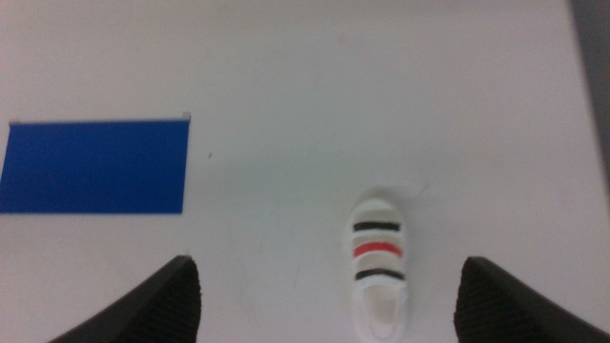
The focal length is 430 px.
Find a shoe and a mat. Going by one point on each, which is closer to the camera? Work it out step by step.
Shoe: at (378, 264), depth ≈ 37.2 cm
Mat: at (93, 166), depth ≈ 47.2 cm
Comparison: 37.2 < 47.2
Closer: shoe
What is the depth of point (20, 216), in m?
0.471
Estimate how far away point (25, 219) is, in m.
0.469
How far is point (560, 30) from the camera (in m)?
0.436
